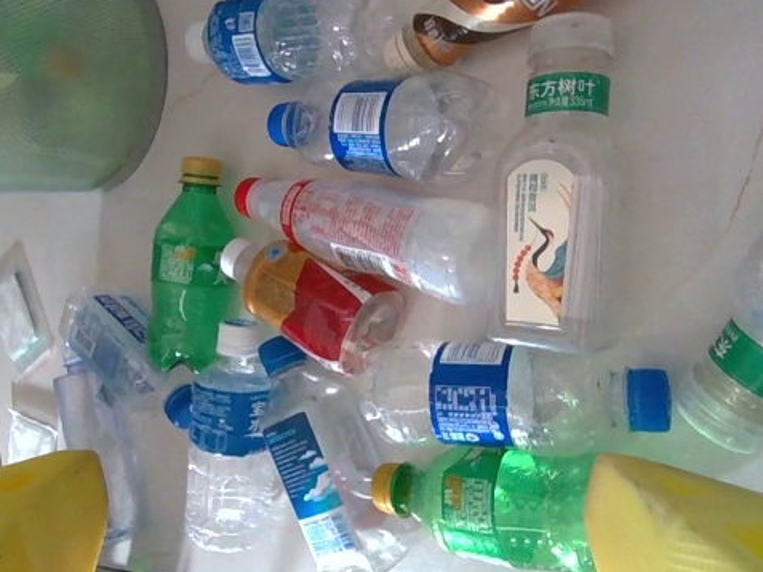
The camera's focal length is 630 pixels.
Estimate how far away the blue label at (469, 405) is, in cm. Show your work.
Real size ≈ 5.1 cm
Edges: (469, 443), (471, 344)
Size in pixels = √((471 - 469)² + (443 - 344)²) = 99 px
Depth = focal length × real size / size in pixels = 630 × 5.1 / 99 = 32.5 cm
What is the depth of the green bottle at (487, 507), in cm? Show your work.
Real size ≈ 5.5 cm
Edges: (483, 558), (492, 448)
Size in pixels = √((492 - 483)² + (558 - 448)²) = 110 px
Depth = focal length × real size / size in pixels = 630 × 5.5 / 110 = 31.5 cm
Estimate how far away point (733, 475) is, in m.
0.30
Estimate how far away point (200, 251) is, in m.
0.46
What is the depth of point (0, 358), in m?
0.74
